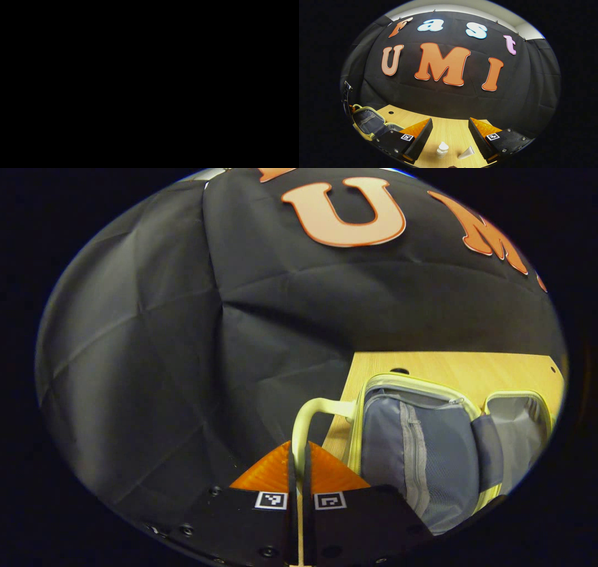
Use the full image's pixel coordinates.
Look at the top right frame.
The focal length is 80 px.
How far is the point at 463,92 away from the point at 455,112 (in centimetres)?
20.4

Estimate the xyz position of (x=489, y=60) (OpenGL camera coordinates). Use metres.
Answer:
(0.296, 0.253, -0.448)

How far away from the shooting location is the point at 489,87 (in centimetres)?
51.8

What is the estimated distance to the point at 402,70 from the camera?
1.600 ft

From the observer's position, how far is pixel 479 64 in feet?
1.512

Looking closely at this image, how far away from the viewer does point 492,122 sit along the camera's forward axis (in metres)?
0.662

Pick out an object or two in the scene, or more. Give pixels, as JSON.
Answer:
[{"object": "small white bottle", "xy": [442, 150]}, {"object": "white tube", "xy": [466, 153]}, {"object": "open suitcase", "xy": [369, 120]}]

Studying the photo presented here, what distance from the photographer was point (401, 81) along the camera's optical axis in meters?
0.518

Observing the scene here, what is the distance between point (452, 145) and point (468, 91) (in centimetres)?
43.8

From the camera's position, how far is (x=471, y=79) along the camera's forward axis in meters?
0.498

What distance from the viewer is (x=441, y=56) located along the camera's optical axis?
0.447 meters

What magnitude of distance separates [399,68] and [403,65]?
42 millimetres

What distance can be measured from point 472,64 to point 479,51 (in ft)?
0.382

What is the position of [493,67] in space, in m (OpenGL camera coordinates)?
(0.334, 0.195, -0.465)

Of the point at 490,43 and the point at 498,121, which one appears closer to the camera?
the point at 490,43

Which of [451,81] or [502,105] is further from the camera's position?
[502,105]

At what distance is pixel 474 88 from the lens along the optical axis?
1.716 feet

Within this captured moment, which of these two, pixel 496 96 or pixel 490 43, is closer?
pixel 490 43
